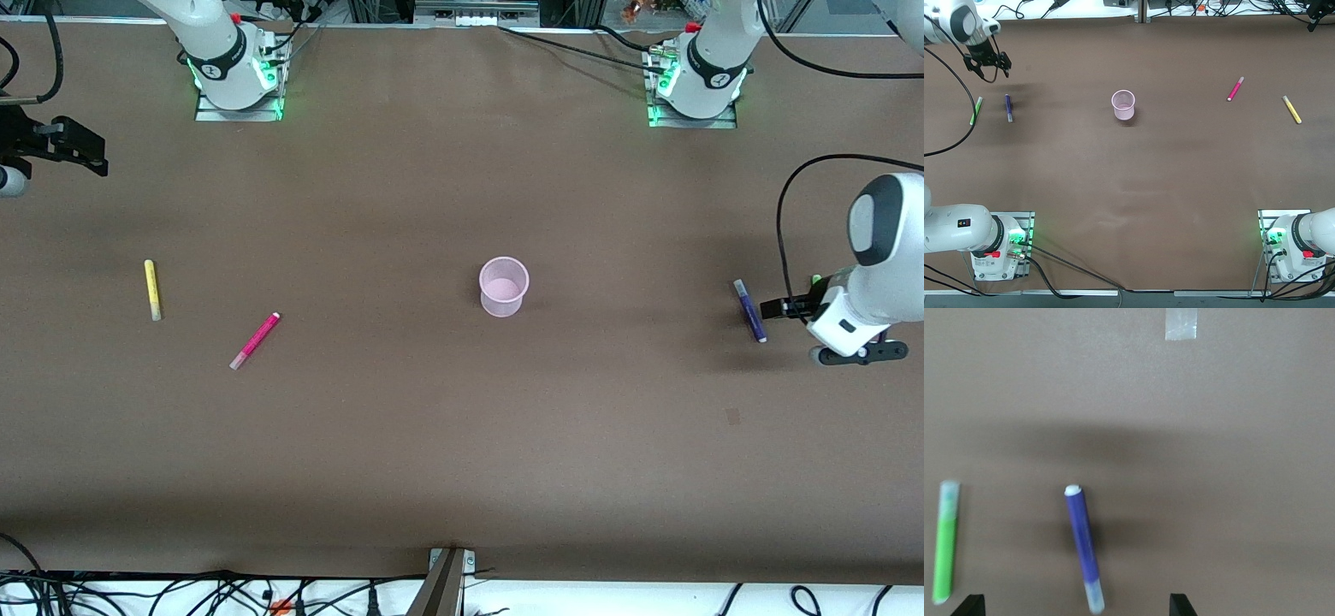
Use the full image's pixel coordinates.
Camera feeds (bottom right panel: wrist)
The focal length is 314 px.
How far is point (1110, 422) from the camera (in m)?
0.267
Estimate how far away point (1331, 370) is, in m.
0.243
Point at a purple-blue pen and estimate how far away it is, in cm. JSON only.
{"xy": [1083, 548], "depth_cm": 29.2}
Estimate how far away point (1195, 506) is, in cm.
28.3
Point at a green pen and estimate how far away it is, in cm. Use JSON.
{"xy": [945, 543], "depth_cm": 30.6}
